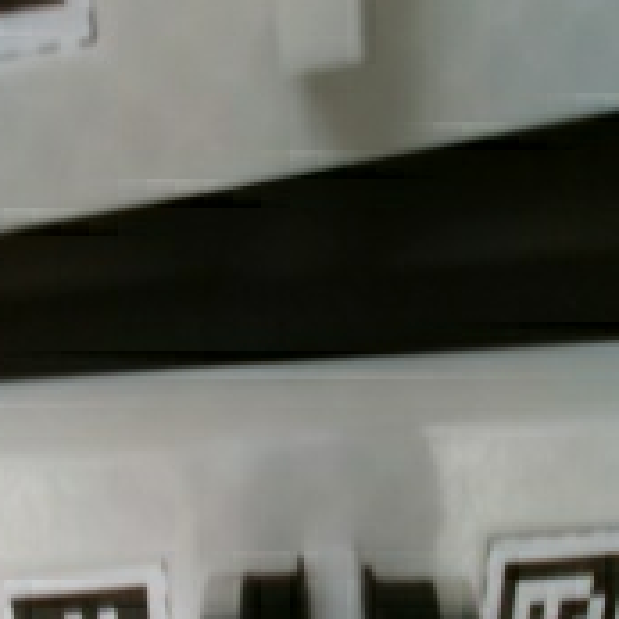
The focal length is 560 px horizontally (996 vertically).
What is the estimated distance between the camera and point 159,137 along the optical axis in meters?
0.069

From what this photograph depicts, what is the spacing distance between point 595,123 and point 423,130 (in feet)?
0.107

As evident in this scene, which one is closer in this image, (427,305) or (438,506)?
(438,506)

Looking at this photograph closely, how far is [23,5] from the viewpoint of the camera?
0.064 meters

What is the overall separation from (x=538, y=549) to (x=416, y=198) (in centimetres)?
3.3

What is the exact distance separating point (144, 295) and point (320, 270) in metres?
0.027

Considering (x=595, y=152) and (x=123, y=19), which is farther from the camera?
(x=595, y=152)

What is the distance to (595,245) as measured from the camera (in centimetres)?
9.3

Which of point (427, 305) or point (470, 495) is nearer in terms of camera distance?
point (470, 495)

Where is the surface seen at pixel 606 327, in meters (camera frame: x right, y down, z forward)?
(0.050, 0.002, 0.096)

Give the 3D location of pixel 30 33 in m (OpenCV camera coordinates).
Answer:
(-0.032, -0.018, 0.065)

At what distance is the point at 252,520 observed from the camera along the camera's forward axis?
7.1 cm

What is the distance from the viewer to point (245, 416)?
2.75 inches

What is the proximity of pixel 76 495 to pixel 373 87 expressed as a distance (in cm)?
4.6

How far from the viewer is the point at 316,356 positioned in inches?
3.64

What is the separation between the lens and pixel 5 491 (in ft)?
0.222

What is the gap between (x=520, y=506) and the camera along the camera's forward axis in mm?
73

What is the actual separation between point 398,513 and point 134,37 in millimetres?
46

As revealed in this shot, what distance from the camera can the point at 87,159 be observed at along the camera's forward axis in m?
0.069

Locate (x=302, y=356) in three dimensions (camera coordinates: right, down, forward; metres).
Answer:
(-0.001, 0.004, 0.092)

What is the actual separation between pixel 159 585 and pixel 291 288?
32mm
